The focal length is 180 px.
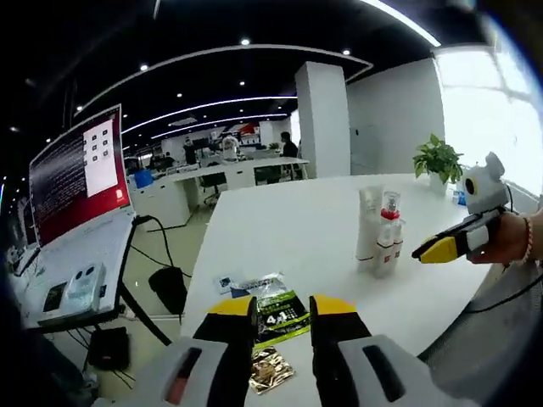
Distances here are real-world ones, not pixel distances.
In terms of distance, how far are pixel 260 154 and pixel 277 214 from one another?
3445mm

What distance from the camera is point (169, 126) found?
4211mm

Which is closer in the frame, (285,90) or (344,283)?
(344,283)

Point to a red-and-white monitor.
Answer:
(78, 174)

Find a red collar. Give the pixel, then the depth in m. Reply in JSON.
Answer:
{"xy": [388, 214], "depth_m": 0.315}

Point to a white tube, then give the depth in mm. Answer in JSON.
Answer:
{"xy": [369, 225], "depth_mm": 309}

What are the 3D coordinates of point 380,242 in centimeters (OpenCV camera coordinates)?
(19.0, 5.4, 29.7)

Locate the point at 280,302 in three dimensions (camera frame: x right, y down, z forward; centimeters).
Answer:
(0.1, 16.1, 30.2)

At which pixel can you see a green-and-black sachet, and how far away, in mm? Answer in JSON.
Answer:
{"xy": [279, 306], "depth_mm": 293}

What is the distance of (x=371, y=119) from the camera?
2685 millimetres

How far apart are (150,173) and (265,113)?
3.897 m

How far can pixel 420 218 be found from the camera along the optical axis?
54.1 cm

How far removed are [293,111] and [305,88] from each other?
8.671 feet

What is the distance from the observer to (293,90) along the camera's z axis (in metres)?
4.103

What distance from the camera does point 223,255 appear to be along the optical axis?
1.519ft

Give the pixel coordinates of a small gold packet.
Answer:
(270, 370)

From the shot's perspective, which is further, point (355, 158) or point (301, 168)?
point (355, 158)

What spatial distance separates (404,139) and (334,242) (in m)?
2.729

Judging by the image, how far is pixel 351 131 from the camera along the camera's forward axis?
130.91 inches

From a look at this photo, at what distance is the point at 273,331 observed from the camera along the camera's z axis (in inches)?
9.57

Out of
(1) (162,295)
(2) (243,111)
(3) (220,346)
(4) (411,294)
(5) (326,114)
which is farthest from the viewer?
(2) (243,111)

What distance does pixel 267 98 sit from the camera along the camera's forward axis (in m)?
4.501

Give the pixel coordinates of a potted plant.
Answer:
(437, 158)
